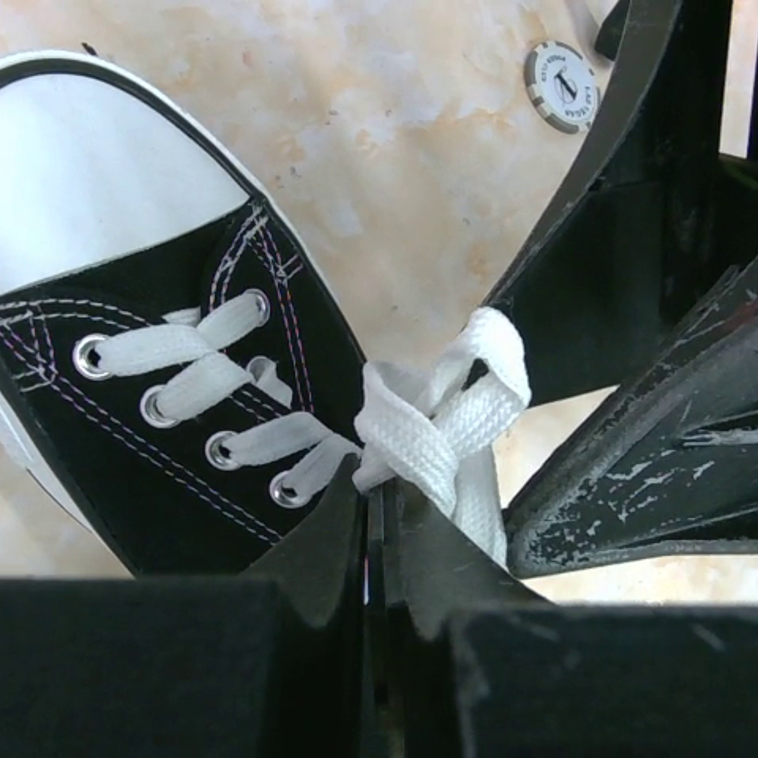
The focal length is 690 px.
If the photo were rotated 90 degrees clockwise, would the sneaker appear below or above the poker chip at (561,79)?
above

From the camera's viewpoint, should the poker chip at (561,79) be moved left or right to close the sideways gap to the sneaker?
left

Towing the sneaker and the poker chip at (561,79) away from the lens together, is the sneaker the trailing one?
yes

